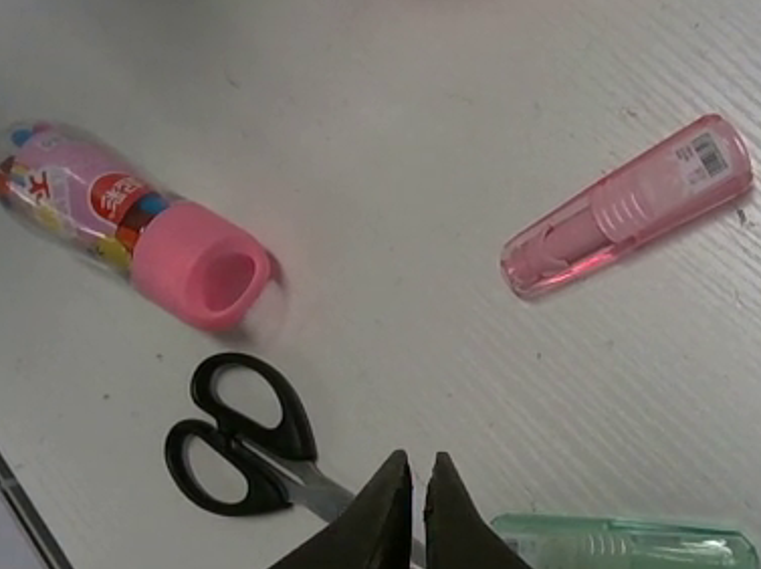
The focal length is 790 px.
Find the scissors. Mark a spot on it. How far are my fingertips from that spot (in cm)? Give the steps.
Where the fingertips would meet: at (419, 471), depth ≈ 14.9 cm
Scissors: at (275, 461), depth ≈ 31.0 cm
Forward = object depth - fingertip depth = 31.0 - 14.9 = 16.1 cm
Right of the fingertips ≈ -6.3 cm
Down from the fingertips ≈ 1.4 cm
Total distance = sqrt(forward^2 + right^2 + down^2) = sqrt(16.1^2 + (-6.3)^2 + 1.4^2) = 17.3 cm
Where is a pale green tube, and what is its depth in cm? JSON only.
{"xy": [642, 561], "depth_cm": 24.4}
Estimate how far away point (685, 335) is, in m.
0.25
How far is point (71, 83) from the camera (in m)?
0.37
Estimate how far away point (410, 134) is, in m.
0.30
